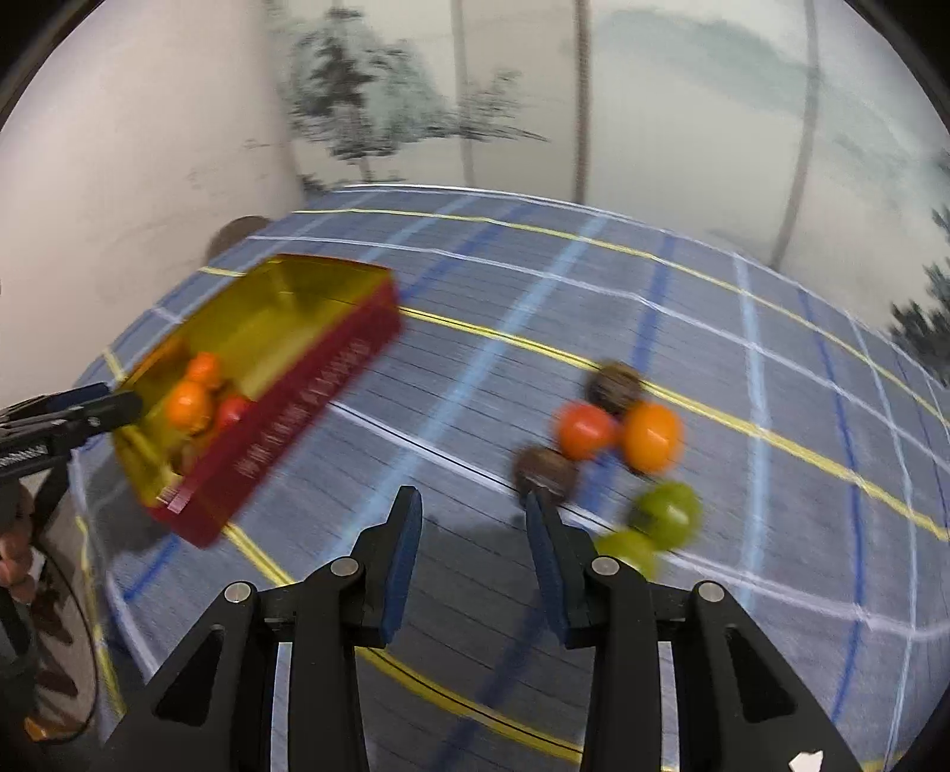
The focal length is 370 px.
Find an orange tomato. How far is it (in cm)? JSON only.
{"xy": [585, 430], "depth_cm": 18.0}
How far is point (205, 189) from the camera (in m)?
1.099
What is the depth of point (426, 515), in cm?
18.2
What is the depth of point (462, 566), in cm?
16.3
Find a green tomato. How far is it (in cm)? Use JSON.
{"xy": [668, 513], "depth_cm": 14.0}
